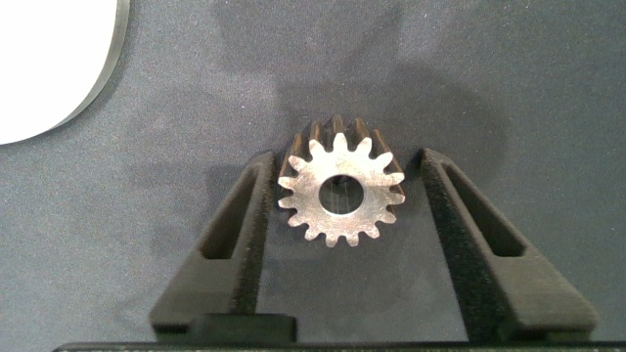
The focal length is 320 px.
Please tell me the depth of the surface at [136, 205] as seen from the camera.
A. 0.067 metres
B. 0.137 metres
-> B
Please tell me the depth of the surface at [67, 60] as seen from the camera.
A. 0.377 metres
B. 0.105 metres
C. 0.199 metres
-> B
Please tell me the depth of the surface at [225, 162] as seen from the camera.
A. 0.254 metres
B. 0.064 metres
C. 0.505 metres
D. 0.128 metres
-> D
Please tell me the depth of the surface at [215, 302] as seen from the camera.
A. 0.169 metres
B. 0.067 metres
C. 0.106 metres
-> B
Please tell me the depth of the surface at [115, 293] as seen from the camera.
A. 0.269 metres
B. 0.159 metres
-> B
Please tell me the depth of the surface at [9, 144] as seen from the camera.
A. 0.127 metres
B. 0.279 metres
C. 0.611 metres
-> A
